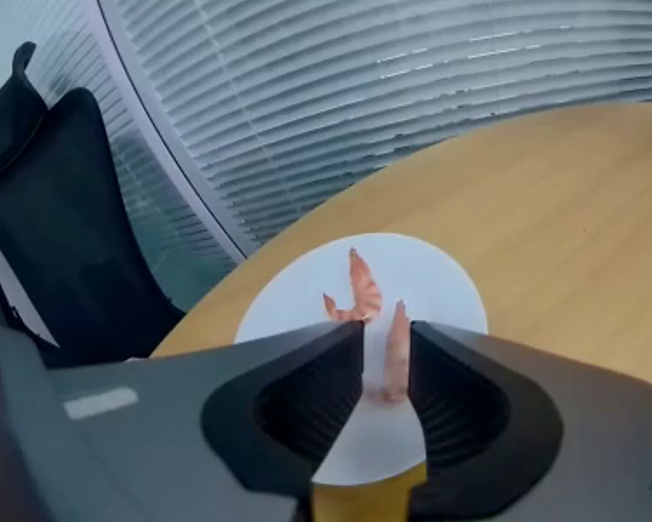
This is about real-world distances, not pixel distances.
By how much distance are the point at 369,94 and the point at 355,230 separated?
0.213 m

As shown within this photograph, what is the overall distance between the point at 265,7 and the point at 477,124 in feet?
1.107

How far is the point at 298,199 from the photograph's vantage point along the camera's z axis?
47.3 centimetres

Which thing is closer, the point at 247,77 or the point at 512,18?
the point at 512,18

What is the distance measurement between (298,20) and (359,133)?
17.8 centimetres

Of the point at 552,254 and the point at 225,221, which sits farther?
the point at 225,221

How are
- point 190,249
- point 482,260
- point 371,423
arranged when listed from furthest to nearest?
point 190,249 > point 482,260 > point 371,423

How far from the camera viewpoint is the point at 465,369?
0.226ft

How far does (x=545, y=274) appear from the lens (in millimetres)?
129

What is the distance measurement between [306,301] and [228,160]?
1.166ft

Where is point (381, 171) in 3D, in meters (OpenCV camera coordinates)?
(0.061, -0.100, 0.280)

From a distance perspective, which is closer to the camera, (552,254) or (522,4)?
(552,254)

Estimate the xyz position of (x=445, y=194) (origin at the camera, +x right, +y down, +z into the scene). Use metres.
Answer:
(0.106, -0.057, 0.211)

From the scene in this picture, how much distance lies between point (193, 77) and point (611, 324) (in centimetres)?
53.3

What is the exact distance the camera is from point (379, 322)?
155mm

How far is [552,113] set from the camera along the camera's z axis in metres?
0.221

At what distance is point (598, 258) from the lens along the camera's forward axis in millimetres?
113

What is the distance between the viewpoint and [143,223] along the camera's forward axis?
1.919 ft

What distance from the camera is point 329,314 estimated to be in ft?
0.571

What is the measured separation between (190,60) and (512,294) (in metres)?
0.482

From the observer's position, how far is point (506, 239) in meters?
0.156

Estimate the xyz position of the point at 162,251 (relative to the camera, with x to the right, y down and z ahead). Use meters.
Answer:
(-0.414, -0.008, 0.648)

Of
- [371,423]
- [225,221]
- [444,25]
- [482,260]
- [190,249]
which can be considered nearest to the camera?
[371,423]
